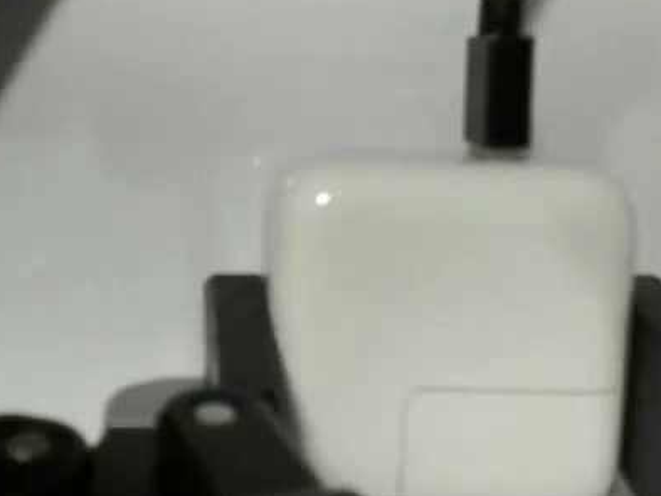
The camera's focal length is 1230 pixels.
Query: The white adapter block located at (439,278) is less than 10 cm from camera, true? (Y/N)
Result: N
